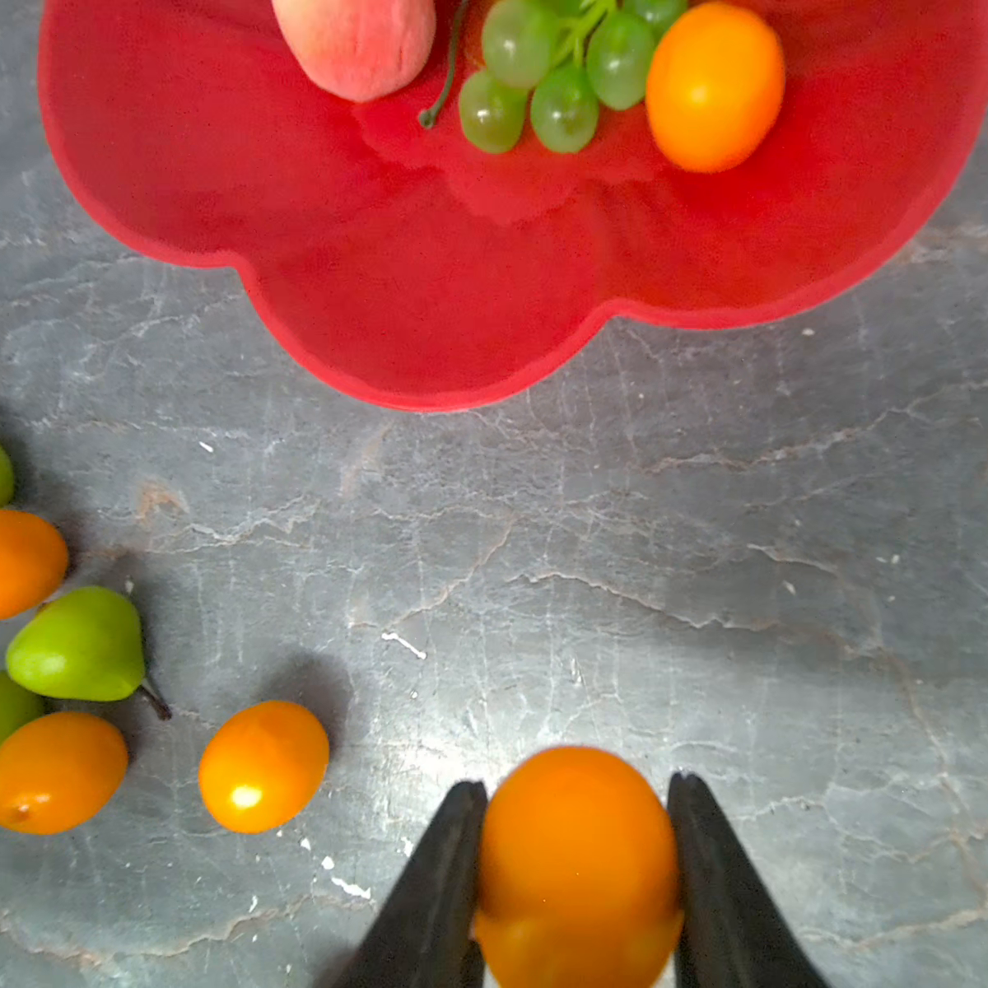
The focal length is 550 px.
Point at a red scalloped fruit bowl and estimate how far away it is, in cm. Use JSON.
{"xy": [444, 297], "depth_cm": 14.1}
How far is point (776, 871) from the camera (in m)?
0.154
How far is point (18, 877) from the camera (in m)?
0.195
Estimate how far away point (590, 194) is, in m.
0.160
